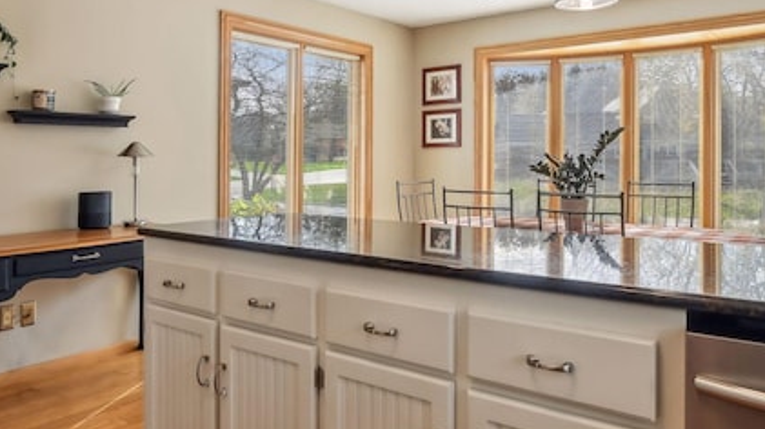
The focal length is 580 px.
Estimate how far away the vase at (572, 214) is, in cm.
326.6
